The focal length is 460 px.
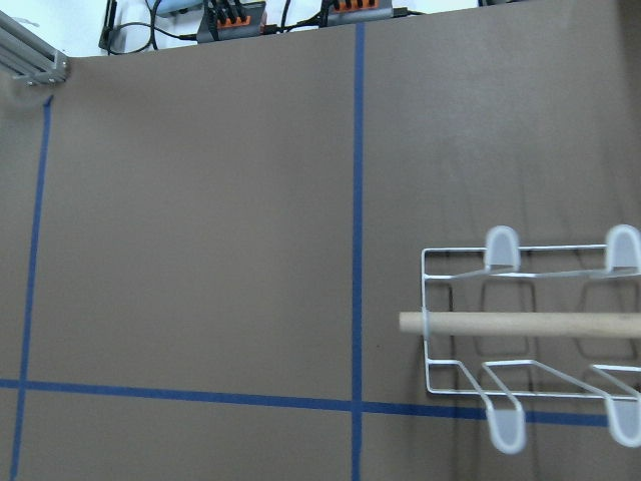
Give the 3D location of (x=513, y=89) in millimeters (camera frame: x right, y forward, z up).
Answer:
(187, 452, 146)

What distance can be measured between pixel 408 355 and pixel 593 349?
15.9cm

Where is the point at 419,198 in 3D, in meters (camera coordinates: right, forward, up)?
(0.096, 0.458, 0.040)

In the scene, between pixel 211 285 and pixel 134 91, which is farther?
pixel 134 91

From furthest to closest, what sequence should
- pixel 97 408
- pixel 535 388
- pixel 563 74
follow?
pixel 97 408 → pixel 563 74 → pixel 535 388

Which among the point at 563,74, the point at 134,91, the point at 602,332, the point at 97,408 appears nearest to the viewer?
the point at 602,332

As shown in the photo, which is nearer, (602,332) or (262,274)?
(602,332)

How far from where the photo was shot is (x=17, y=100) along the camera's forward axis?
600 mm

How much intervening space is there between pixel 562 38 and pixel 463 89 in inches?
4.07

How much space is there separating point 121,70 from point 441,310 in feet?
1.535

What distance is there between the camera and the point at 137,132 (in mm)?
549

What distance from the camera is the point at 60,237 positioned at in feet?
1.816

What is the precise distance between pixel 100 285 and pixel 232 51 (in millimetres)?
308

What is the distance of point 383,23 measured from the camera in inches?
19.45

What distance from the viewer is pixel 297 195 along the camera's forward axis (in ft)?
1.605

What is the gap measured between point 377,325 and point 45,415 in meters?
0.391

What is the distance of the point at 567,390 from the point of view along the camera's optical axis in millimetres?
401

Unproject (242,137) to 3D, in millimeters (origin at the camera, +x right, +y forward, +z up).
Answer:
(-88, 515, 113)

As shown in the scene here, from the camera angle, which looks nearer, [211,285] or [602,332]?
[602,332]

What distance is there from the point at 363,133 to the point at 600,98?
0.224 m

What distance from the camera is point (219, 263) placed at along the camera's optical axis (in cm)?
49.9

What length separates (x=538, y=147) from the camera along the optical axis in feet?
1.439

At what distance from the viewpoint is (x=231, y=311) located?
48.8cm
